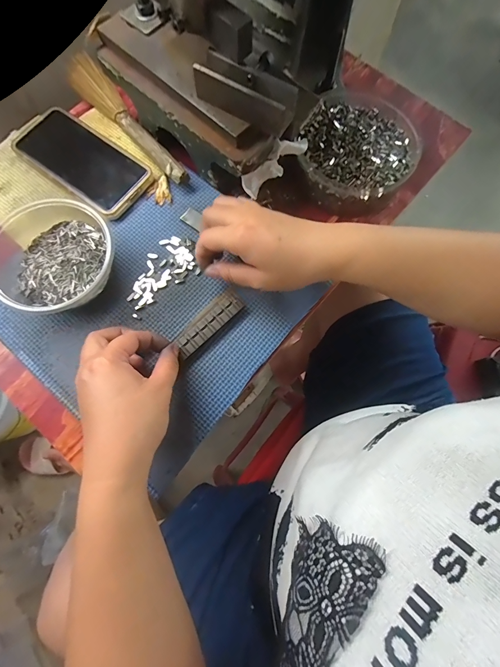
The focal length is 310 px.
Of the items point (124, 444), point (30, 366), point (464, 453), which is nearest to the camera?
point (464, 453)

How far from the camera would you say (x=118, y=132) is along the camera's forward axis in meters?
0.384

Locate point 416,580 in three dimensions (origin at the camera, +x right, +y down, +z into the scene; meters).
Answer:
(0.084, 0.125, 0.159)

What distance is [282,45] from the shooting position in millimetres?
327

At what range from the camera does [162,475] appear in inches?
11.39

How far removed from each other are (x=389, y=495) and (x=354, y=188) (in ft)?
0.975

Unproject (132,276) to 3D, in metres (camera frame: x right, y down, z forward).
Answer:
(-0.125, -0.061, 0.335)

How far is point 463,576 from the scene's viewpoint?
153 mm

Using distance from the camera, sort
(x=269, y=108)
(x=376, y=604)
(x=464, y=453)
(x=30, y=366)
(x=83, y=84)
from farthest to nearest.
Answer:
(x=83, y=84), (x=30, y=366), (x=269, y=108), (x=464, y=453), (x=376, y=604)

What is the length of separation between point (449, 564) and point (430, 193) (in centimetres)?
149.5

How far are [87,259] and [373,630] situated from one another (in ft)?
1.134

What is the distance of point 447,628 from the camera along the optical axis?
0.143 metres

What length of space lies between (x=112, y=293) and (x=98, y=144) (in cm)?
18.5

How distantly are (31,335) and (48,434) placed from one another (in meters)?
0.100

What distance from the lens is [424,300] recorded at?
30.8 cm

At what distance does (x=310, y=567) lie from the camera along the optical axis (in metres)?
0.187

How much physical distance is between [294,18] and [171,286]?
0.942ft

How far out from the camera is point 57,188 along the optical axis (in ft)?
1.178

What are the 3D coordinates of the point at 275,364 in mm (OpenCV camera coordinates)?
(66, 83, 837)

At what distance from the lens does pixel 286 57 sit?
33.1cm

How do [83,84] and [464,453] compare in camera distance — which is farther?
[83,84]

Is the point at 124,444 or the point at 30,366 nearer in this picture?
the point at 124,444

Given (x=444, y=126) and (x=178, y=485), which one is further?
(x=178, y=485)
